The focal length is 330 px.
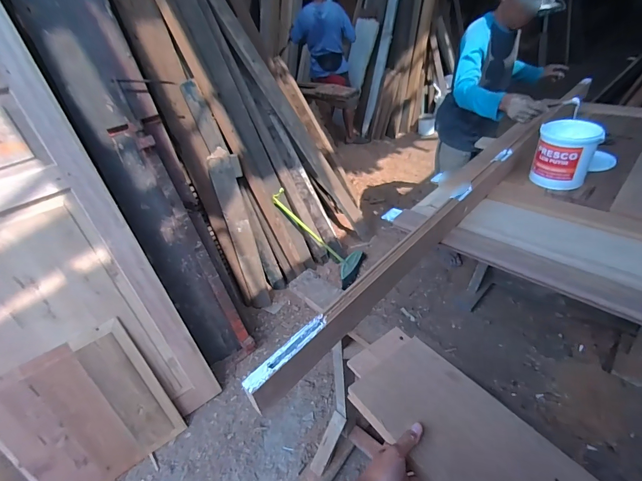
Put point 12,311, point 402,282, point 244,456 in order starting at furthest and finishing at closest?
point 402,282 > point 244,456 > point 12,311

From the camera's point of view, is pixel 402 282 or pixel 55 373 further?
pixel 402 282

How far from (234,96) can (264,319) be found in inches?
47.13

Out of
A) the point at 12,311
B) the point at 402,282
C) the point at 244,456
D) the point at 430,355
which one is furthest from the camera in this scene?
the point at 402,282

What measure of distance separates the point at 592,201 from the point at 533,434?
0.952 meters

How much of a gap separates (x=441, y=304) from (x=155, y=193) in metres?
1.589

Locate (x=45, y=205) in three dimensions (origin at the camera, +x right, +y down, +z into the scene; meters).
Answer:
(-0.925, -0.116, 1.124)

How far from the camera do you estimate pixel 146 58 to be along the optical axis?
133.4 centimetres

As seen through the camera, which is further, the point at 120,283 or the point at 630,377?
the point at 630,377

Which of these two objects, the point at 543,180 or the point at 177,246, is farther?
the point at 177,246

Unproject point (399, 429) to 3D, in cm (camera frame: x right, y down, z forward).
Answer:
(13.1, 31.4, 55.5)

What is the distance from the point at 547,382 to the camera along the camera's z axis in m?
1.502

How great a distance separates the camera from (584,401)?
1.428 m

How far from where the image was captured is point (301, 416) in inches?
58.89

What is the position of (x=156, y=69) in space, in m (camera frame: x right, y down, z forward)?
(-0.675, -0.700, 1.369)

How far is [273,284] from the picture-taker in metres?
2.038

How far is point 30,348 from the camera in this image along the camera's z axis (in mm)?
1188

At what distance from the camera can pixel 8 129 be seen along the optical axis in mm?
1034

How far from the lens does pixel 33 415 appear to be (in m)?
1.193

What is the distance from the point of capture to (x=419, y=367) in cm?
63.1

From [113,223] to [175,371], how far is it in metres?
0.698

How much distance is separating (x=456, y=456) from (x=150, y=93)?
1.527 meters

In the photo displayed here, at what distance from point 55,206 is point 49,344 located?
506 millimetres
